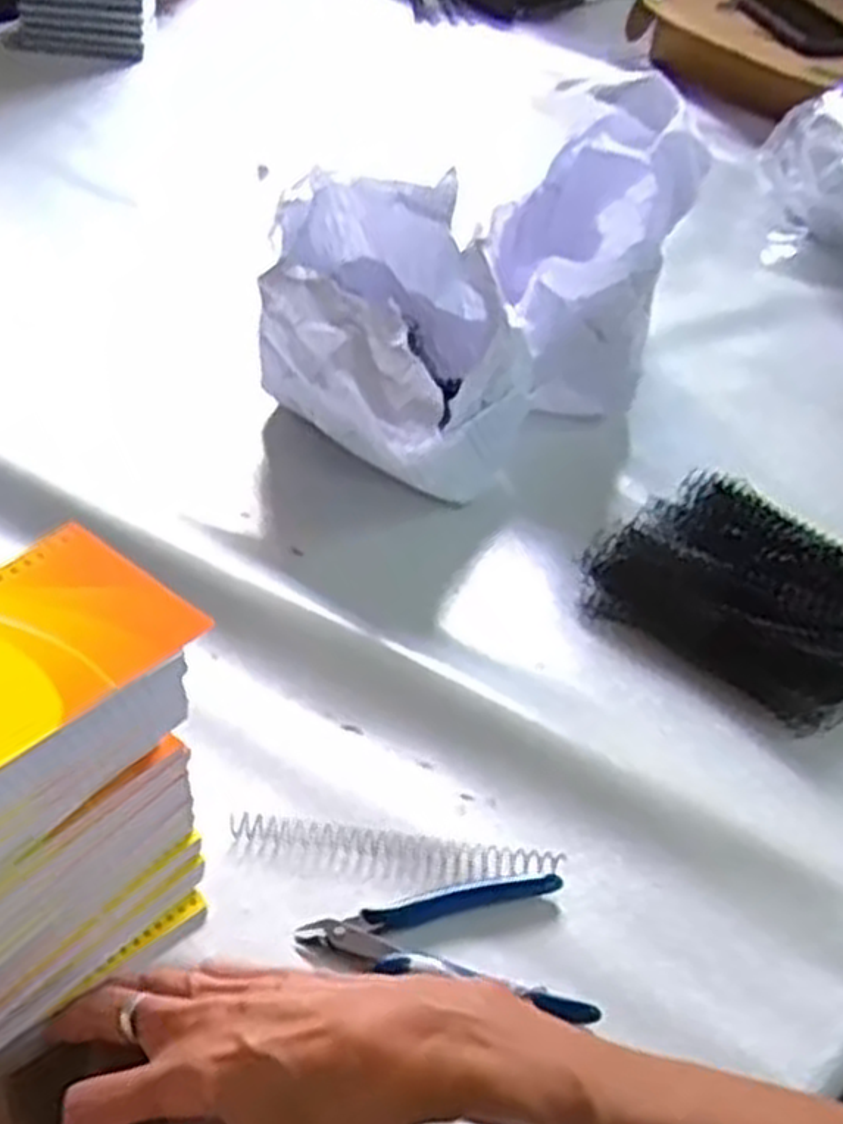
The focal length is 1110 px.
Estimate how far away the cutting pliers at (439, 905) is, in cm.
47.8
